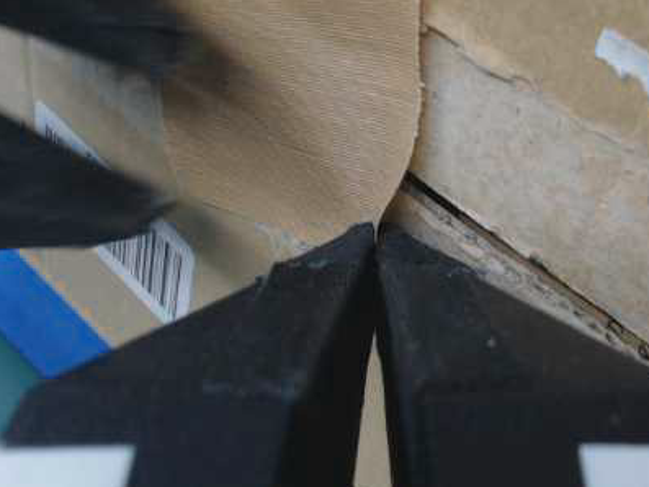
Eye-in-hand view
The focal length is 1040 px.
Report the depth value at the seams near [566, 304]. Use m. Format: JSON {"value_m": 0.136}
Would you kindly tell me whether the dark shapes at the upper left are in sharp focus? No, the dark shapes at the upper left are blurry.
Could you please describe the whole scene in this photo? Two dark gripper fingers meet near the middle of the view, at the edge of a tan, finely ribbed sheet or flap. Around them are brown cardboard surfaces, some with torn or worn patches, and a white barcode label is partly visible on the left. There is also a blue area at the left edge, and blurry dark shapes reach in from the upper left.
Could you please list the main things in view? Dark gripper fingers, tan ribbed sheet, cardboard, barcode label
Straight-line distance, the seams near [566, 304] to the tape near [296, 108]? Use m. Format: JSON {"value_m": 0.055}
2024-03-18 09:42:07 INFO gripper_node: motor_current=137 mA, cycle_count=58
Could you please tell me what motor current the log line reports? The log line reports a motor current of 137 mA.
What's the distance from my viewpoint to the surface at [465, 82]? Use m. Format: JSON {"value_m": 0.137}
